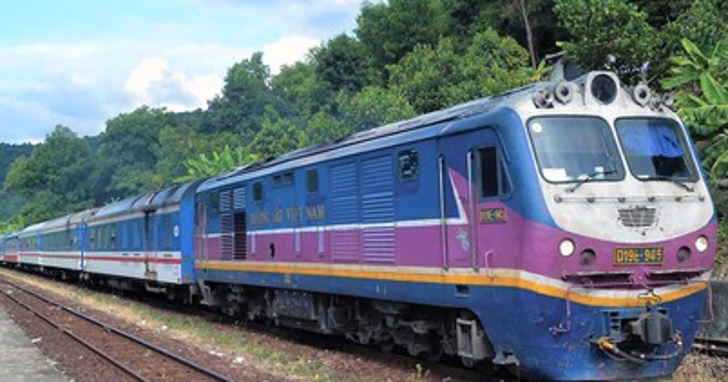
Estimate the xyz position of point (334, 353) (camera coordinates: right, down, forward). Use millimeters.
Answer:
(-481, 2593, 13180)

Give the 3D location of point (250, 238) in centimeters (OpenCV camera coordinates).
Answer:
(-218, 91, 1582)

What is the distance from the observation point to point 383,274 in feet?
36.1

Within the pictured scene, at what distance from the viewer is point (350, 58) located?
209ft

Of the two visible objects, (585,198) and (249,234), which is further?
(249,234)

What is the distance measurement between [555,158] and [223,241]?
32.9ft

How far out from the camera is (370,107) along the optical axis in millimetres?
37678

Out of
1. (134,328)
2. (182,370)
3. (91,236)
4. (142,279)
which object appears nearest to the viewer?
(182,370)

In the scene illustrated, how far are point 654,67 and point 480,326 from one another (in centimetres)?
1822

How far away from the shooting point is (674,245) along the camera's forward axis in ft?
28.7

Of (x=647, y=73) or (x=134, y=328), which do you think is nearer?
(x=134, y=328)

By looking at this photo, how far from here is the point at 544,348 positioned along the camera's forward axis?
8393mm

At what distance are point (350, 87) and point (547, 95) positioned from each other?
54478mm

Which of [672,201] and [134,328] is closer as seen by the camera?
[672,201]

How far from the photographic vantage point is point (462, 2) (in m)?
52.0

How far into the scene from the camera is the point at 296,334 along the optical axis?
16.0 meters

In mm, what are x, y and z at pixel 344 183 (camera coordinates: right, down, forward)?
(-283, -106, 12118)

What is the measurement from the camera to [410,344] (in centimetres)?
1133

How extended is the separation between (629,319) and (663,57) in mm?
18800

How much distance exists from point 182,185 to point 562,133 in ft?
48.3

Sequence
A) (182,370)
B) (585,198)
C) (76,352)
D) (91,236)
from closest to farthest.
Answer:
(585,198)
(182,370)
(76,352)
(91,236)

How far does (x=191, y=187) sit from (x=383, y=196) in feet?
35.2

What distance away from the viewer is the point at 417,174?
404 inches
